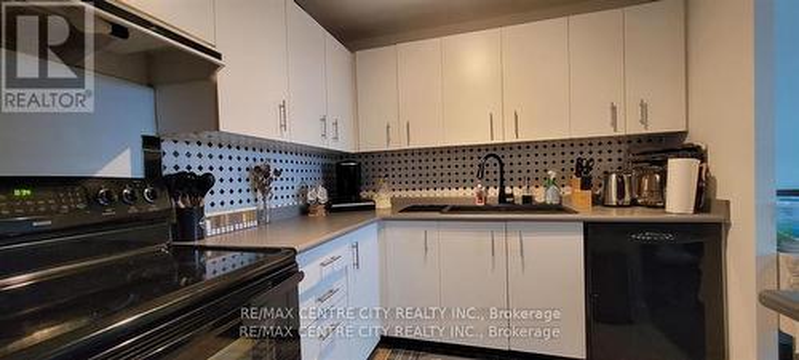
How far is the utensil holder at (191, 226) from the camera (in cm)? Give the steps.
Edges: (189, 207), (189, 241)
Actual span ≈ 13.9 cm
Apparent span = 241 − 207 = 34 px
Focal length ≈ 340 px
Distance = focal length × actual span / apparent span = 340 × 13.9 / 34 = 139.0 cm
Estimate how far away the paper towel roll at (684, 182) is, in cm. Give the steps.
Edges: (683, 157), (680, 213)
Actual span ≈ 27.0 cm
Apparent span = √((683 − 680)² + (213 − 157)²) = 56 px
Distance = focal length × actual span / apparent span = 340 × 27.0 / 56 = 163.9 cm
